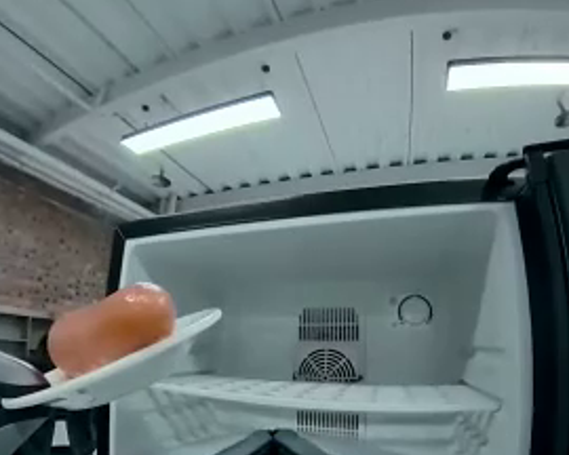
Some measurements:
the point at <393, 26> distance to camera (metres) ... 1.45
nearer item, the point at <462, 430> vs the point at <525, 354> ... point at <525, 354>
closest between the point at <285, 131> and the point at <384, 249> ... point at <384, 249>
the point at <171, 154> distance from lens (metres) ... 2.87
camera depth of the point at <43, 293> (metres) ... 2.30
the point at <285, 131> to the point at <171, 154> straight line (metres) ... 1.09
